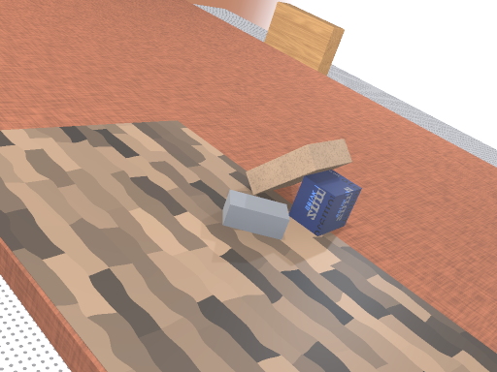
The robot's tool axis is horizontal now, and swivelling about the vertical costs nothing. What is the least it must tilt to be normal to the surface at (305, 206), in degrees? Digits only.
0
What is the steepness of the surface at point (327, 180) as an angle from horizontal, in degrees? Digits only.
0
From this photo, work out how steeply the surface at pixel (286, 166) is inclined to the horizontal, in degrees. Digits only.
90
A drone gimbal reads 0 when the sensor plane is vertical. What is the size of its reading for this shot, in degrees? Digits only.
25
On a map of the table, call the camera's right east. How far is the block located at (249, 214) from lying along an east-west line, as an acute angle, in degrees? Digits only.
2
